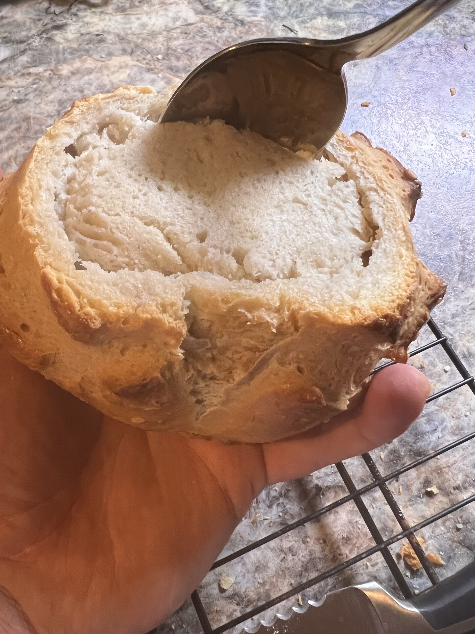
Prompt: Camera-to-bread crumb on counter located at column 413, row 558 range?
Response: Around 26 cm

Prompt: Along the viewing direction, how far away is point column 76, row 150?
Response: Around 22 cm

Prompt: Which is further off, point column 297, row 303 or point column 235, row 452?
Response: Point column 235, row 452

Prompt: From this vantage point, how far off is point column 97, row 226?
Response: Around 20 cm

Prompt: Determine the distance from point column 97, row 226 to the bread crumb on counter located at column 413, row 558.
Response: Around 17 cm

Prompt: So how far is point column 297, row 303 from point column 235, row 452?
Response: Around 7 cm

